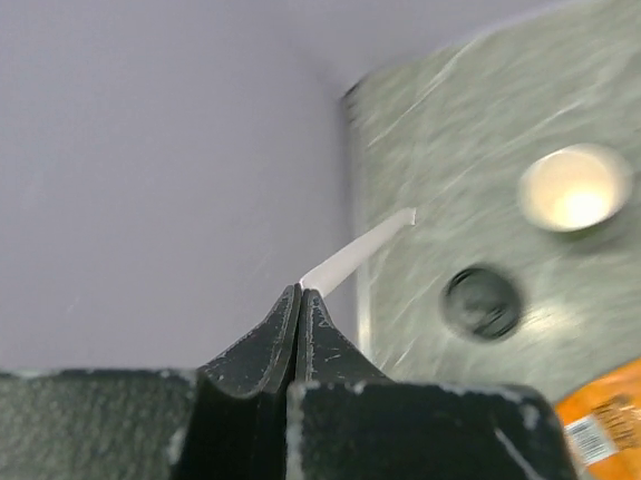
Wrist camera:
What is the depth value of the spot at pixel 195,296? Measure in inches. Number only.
15.7
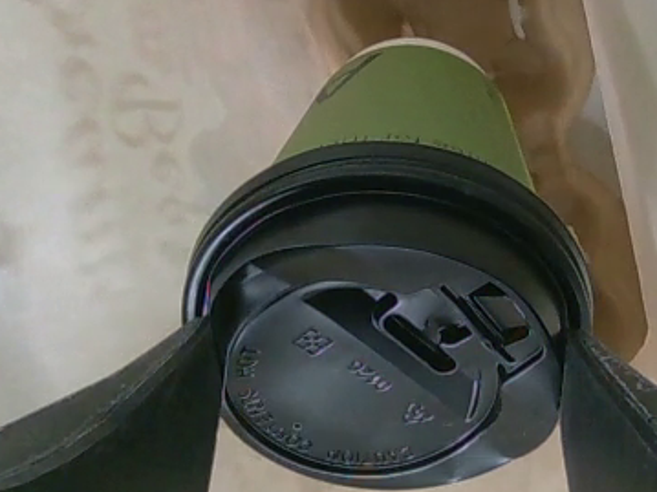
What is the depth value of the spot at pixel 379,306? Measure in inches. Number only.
5.3
